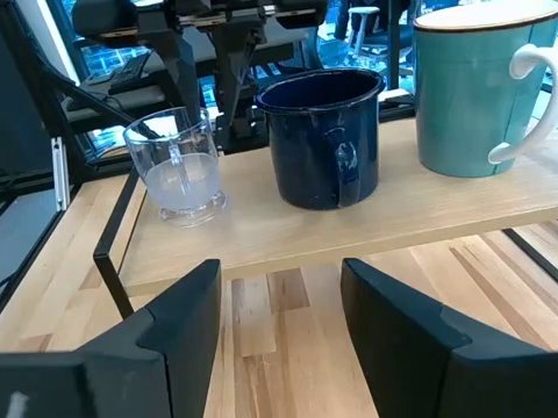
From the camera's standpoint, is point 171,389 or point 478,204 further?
point 478,204

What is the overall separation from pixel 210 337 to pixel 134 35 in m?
0.278

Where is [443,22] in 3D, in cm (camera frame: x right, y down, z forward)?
(11.9, -13.6, 28.3)

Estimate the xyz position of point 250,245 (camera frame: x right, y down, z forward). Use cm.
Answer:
(-2.3, 2.8, 29.2)

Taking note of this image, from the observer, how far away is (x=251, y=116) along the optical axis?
77.8 centimetres

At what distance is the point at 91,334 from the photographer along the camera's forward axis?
42.6cm

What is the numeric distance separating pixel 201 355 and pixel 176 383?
17 mm

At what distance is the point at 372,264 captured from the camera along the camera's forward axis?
0.471m

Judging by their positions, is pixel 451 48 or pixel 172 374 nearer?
pixel 172 374

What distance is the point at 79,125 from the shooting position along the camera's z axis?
99.8 centimetres

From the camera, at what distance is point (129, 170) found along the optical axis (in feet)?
2.591

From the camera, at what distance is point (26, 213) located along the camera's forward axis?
0.755 meters

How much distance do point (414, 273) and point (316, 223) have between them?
0.666 ft

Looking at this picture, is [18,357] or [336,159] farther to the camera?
[336,159]

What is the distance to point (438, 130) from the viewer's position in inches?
12.49

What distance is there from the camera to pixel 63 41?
289.3 centimetres

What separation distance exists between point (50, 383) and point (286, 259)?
244 millimetres

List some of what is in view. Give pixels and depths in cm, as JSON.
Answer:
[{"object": "shelf", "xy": [394, 226], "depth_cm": 28.6}]
